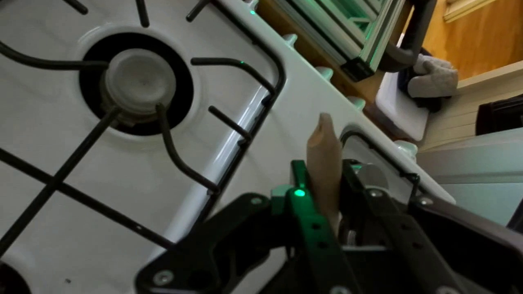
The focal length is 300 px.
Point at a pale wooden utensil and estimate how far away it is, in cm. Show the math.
Location: (325, 152)
Edge pixels: (309, 174), (340, 174)
Size in the image = 340 - 309 = 31 px
True size ≈ 1.6 cm
Distance from the camera = focal length · true size / size in the image = 300 · 1.6 / 31 = 15.5 cm
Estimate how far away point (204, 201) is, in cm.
28.6
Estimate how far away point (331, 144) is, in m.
0.144
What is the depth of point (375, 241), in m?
0.107
